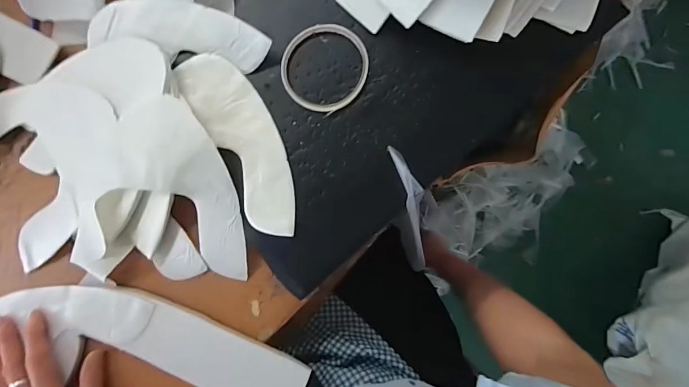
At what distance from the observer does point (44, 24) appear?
1.334ft

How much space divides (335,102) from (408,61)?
0.267ft

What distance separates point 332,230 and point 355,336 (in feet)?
0.475

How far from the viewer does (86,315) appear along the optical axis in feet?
1.224

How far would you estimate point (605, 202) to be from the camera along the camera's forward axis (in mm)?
1061

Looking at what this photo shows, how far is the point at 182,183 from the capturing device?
1.154 feet

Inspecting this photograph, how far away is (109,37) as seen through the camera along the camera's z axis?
1.239ft

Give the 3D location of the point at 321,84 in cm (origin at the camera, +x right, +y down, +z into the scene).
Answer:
(-2.3, -10.8, 36.7)

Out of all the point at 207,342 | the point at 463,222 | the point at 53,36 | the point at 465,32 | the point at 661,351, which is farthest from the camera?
the point at 463,222

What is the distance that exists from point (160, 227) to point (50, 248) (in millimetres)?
124

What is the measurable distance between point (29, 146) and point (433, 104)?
425 millimetres

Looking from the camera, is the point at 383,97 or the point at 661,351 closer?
the point at 383,97

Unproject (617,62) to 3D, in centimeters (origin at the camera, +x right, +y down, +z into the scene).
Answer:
(74.4, -35.6, 101.2)

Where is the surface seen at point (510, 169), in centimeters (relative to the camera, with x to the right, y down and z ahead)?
(46.8, -6.7, 104.5)

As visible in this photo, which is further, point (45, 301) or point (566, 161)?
point (566, 161)

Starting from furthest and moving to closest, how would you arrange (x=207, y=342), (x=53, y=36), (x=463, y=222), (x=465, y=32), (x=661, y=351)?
(x=463, y=222)
(x=661, y=351)
(x=53, y=36)
(x=207, y=342)
(x=465, y=32)

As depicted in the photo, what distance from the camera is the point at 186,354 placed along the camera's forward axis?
361mm

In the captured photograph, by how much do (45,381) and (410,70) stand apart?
0.458 m

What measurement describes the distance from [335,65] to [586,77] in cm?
98.8

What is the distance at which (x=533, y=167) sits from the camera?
102.0cm

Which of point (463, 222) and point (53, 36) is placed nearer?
point (53, 36)

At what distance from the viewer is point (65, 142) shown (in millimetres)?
381

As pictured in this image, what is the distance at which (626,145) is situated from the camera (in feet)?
3.351
